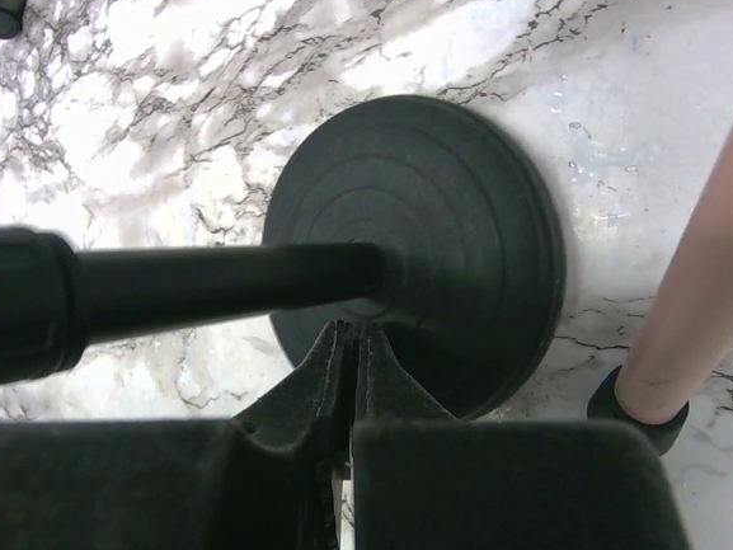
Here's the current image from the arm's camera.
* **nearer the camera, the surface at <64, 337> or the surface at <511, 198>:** surface at <64, 337>
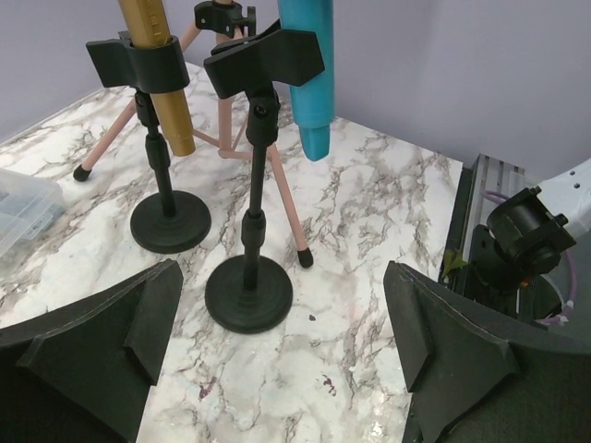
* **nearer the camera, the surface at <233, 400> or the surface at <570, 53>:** surface at <233, 400>
